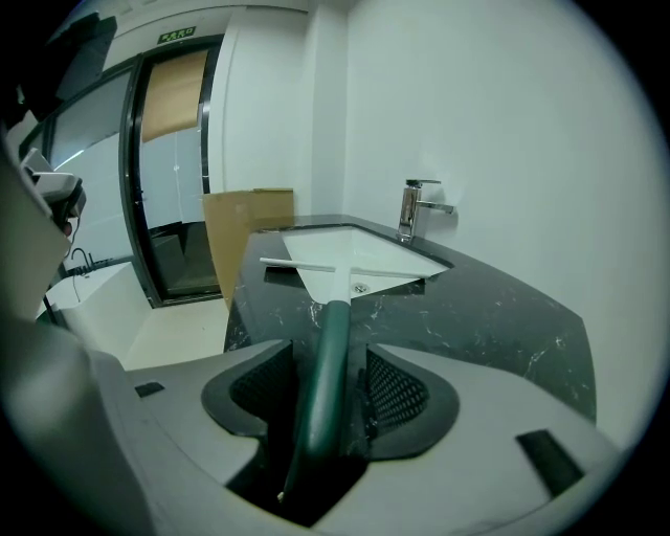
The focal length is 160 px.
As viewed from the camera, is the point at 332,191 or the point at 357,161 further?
the point at 332,191

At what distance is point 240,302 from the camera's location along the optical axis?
0.155 meters

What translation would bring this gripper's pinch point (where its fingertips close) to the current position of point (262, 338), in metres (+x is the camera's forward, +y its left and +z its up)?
(0.013, 0.052, -0.007)

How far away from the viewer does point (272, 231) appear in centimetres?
45.4

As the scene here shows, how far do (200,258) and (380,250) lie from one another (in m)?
1.590

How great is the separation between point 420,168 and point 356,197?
1.236 feet

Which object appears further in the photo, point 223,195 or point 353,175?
point 223,195

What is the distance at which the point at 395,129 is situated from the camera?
1.453ft

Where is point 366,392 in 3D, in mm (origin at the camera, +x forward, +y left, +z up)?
(93, -24, -88)

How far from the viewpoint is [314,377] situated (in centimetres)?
9.1

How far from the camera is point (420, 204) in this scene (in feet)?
1.277

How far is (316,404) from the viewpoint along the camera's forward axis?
0.249 ft

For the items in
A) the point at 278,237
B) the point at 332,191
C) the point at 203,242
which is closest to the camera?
the point at 278,237

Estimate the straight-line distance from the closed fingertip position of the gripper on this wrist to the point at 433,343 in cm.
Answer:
9.2

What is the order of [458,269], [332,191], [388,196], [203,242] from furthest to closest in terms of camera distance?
[203,242]
[332,191]
[388,196]
[458,269]

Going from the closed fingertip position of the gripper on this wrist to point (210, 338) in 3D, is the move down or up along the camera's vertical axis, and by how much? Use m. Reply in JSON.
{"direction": "down", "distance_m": 0.494}

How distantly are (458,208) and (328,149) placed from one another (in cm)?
68.9

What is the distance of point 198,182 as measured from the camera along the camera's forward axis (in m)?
0.957

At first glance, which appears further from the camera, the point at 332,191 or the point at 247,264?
the point at 332,191

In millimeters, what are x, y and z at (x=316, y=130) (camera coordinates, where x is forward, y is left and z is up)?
(652, 82, 683)

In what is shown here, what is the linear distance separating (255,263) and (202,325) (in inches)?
53.01

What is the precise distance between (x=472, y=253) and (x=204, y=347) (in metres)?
1.520

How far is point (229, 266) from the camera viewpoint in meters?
1.013

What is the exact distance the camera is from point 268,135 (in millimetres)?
817

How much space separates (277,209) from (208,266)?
0.949 m

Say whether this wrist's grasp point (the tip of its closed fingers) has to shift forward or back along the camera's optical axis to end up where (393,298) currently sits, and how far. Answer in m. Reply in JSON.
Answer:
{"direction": "forward", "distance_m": 0.065}

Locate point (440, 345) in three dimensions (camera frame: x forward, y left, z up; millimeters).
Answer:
(108, -89, -66)
